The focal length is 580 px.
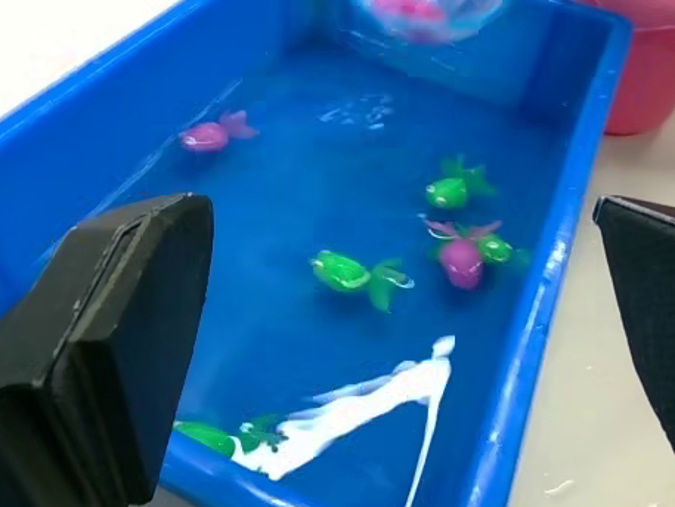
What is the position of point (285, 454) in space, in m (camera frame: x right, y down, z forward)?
(-0.018, 0.068, 0.198)

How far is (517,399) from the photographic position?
149 mm

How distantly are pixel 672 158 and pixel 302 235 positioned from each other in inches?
9.62

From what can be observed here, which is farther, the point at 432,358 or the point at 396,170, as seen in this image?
the point at 396,170

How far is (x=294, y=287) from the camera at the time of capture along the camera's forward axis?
0.811 ft

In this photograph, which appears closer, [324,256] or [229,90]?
[324,256]

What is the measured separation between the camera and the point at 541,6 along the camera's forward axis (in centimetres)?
29.2

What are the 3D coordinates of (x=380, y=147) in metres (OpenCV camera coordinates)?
(0.023, -0.057, 0.308)

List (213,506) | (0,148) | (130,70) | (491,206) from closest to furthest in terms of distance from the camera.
(213,506) → (0,148) → (130,70) → (491,206)

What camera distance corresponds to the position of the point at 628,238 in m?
0.086

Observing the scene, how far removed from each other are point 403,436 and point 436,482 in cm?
1.9

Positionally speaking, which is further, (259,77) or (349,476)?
(259,77)

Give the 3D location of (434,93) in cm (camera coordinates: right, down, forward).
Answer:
(5.7, -9.4, 33.7)

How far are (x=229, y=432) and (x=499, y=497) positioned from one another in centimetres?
10.4

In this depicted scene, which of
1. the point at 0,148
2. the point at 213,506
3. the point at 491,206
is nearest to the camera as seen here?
the point at 213,506

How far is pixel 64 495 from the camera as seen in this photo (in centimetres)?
6.2

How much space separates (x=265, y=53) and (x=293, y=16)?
0.106 feet

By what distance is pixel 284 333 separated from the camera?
23.2 cm

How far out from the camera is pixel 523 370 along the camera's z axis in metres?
0.156

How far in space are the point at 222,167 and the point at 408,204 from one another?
0.305ft

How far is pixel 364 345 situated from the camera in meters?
0.229

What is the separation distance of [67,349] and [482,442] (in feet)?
0.361

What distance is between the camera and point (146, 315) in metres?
0.067
